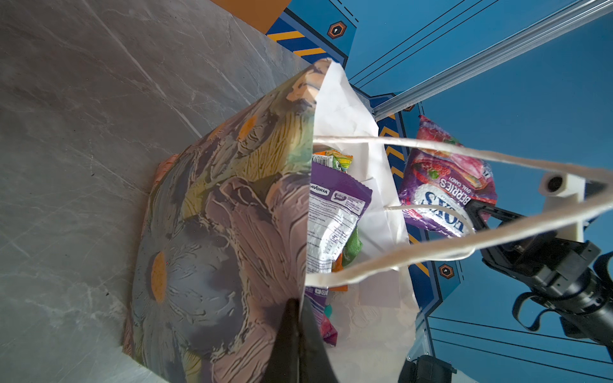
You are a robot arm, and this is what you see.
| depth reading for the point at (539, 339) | 60 cm |
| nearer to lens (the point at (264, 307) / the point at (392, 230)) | the point at (264, 307) |
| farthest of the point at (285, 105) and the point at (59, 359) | the point at (59, 359) |
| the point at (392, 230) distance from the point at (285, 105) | 18 cm |
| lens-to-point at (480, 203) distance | 28 cm |
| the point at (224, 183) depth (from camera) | 12 cm |
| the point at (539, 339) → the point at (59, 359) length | 101 cm |
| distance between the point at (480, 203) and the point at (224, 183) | 33 cm |
